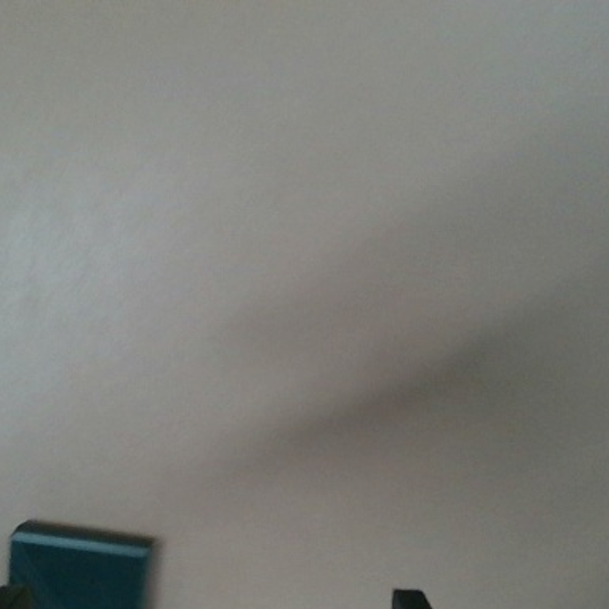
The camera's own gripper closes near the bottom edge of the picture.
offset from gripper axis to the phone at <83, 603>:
Left: 8.1 cm / down: 7.7 cm
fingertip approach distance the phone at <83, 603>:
15.5 cm
